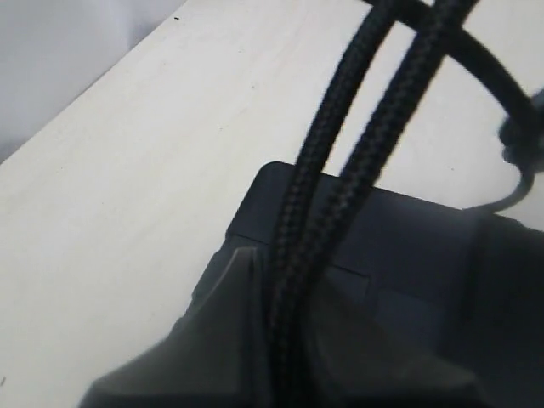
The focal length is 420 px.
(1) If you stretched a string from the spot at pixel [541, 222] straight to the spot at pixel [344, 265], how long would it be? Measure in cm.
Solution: 17.4
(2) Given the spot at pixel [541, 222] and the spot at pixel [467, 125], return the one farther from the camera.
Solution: spot at pixel [467, 125]
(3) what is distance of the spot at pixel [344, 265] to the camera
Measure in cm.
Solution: 21.1
